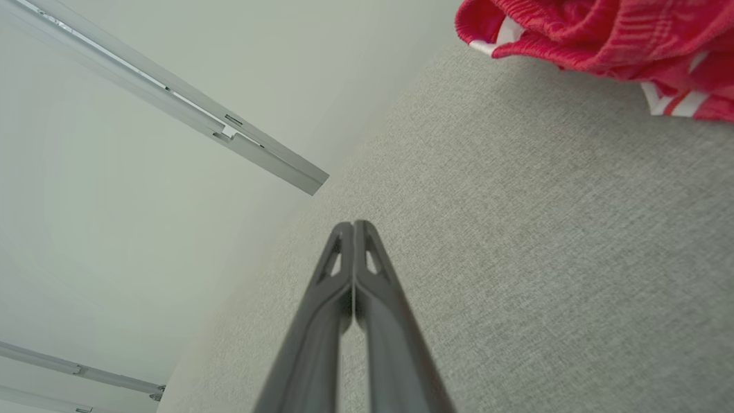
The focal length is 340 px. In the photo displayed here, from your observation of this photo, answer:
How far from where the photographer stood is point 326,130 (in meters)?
0.726

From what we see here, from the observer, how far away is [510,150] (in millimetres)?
220

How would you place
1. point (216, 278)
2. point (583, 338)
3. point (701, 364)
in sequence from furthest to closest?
point (216, 278) → point (583, 338) → point (701, 364)

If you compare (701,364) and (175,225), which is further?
(175,225)

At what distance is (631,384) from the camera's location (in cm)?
12.9

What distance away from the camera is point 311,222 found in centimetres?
41.9

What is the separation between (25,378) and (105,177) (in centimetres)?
79.3

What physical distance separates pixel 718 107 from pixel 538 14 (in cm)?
8.2

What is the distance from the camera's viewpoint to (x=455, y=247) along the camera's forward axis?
21.6 centimetres

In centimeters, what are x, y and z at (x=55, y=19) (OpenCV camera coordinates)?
(-54.2, -32.7, 52.9)

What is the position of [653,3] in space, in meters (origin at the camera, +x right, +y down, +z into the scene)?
(0.096, -0.068, 0.116)

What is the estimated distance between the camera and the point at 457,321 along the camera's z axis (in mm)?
192

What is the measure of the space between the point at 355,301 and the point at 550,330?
0.117 metres

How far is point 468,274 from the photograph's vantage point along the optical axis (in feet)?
0.655

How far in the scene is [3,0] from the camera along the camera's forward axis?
49.8cm

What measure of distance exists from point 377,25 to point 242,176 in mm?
426

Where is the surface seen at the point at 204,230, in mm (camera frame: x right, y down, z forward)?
(-409, 61, 831)

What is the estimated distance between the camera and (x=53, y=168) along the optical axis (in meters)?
0.684

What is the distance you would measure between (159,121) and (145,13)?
0.663 feet

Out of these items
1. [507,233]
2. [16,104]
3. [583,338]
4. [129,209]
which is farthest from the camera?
[129,209]

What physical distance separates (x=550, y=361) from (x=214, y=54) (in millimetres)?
682

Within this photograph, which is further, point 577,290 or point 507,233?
point 507,233

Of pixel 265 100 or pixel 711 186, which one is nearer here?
pixel 711 186
